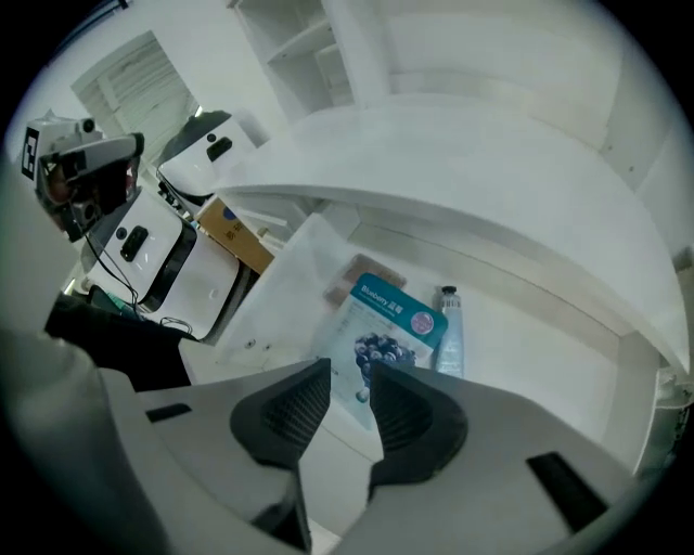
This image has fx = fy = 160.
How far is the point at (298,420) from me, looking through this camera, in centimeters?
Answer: About 6.7 centimeters.
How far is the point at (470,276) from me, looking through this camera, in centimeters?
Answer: About 19.2 centimeters.
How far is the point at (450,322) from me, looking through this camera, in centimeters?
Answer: About 16.1 centimeters.
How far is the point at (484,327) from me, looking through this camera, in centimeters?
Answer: About 16.0 centimeters.
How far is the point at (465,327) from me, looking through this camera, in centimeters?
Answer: About 16.7 centimeters.
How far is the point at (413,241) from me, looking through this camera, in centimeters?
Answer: About 24.1 centimeters.
